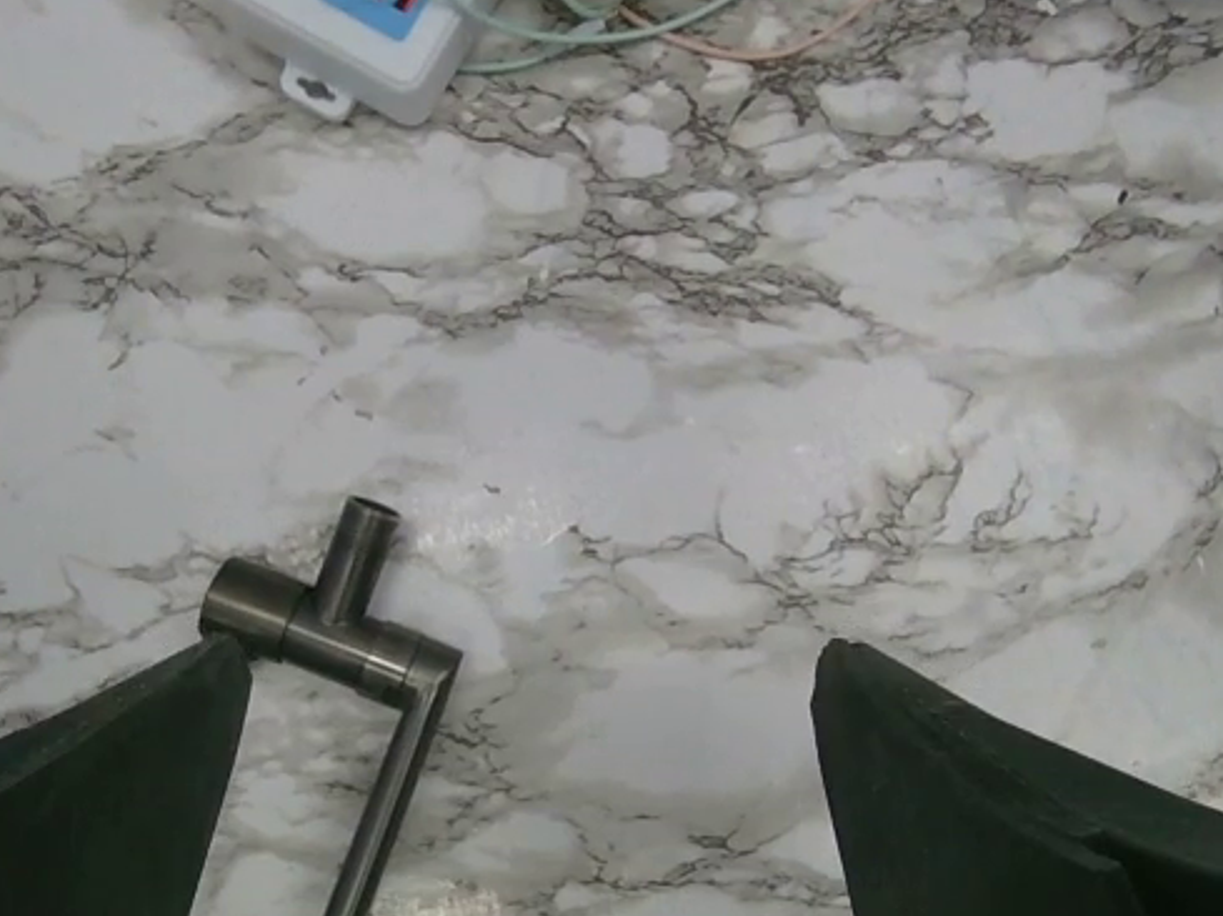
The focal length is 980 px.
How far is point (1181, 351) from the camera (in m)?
0.374
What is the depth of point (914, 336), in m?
0.370
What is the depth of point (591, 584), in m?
0.358
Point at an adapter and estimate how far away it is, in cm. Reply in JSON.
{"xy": [336, 1], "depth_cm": 33.6}
